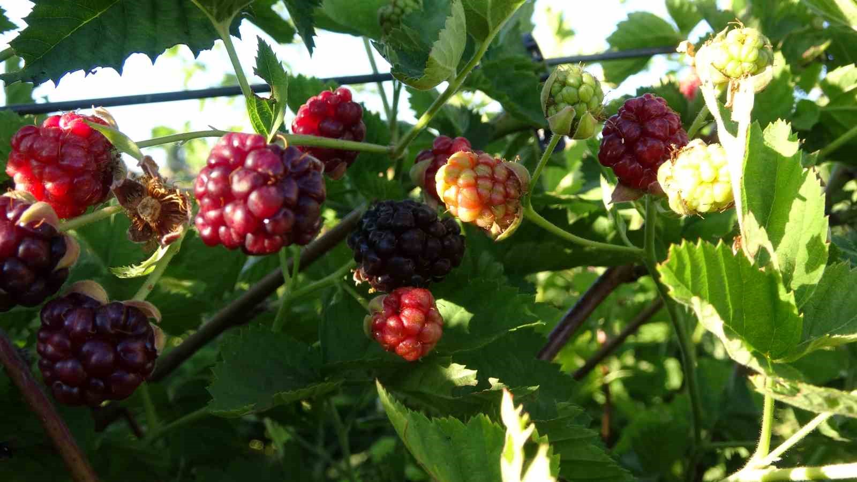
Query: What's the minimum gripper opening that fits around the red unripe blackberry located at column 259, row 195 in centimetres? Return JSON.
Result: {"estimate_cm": 2.2}
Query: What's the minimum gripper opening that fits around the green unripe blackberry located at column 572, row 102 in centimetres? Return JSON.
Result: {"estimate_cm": 1.2}
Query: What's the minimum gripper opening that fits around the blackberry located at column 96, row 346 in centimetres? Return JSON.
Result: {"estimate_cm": 2.2}
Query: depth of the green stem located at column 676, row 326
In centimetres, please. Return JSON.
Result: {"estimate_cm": 28.2}
